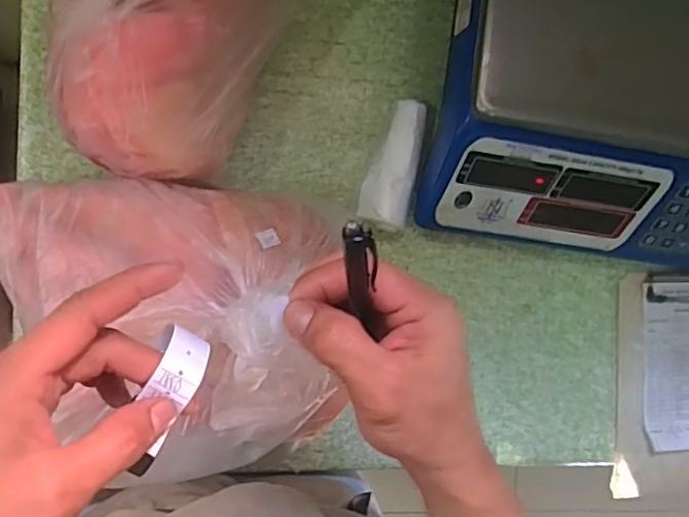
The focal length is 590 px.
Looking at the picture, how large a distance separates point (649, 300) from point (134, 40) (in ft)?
1.697

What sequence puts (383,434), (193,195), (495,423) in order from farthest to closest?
(495,423), (193,195), (383,434)

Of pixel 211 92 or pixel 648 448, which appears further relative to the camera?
pixel 648 448

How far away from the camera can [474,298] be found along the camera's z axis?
558mm

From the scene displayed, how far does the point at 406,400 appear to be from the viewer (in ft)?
0.882

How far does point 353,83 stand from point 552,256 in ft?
0.815

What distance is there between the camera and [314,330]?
26.9 cm

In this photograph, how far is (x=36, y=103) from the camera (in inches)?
18.58

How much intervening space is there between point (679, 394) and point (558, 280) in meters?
0.171

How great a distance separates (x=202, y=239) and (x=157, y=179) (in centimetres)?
7.0

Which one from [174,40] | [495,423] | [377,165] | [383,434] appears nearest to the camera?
[383,434]

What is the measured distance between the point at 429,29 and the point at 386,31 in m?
0.040

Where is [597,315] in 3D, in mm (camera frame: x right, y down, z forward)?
(244, 56, 589)

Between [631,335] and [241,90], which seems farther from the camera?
[631,335]

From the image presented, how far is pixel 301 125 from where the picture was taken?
52.0 centimetres

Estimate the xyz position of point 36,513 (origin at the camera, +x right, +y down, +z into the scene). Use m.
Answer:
(-0.117, 0.096, 0.217)

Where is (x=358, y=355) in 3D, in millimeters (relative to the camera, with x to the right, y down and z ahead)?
(6, 43, 264)

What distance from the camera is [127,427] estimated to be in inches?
9.83

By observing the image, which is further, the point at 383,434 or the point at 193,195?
the point at 193,195

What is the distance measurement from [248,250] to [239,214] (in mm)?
29

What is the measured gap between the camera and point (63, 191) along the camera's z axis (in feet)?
1.301

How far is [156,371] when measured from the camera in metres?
0.270

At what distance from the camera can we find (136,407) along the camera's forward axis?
0.852 ft
